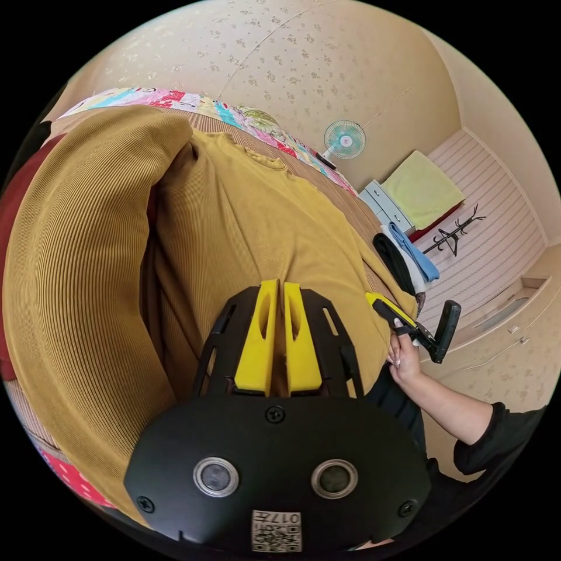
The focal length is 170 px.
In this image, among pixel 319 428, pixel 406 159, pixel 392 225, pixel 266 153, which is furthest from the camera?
pixel 406 159

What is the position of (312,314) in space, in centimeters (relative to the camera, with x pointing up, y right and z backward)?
(-1.7, 1.8, -9.6)

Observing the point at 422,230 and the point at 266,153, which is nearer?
the point at 266,153

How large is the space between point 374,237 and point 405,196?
185.4 cm

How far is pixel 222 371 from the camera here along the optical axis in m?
0.06

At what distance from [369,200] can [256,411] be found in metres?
2.54

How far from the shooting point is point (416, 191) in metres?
1.49

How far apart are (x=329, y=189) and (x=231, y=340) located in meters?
0.80

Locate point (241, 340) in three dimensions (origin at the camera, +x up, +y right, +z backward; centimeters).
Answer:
(-2.7, -2.0, -7.8)

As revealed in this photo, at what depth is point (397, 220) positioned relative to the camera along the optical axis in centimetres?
169.1

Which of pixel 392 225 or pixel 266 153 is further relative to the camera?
pixel 392 225

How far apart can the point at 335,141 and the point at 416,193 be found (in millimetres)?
1352

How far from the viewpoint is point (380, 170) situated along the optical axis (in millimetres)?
1690

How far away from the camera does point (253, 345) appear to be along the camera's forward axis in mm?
77

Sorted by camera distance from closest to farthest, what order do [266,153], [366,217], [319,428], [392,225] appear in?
[319,428] → [266,153] → [392,225] → [366,217]

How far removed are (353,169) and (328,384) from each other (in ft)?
7.56

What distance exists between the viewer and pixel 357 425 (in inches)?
1.60

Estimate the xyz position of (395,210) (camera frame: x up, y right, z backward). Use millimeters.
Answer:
(967, 1451, -1692)

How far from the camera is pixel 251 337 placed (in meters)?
0.08

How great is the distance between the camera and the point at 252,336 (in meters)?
0.08

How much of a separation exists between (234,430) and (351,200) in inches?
42.76

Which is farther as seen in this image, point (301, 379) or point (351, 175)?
point (351, 175)

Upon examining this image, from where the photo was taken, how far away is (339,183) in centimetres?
98.9
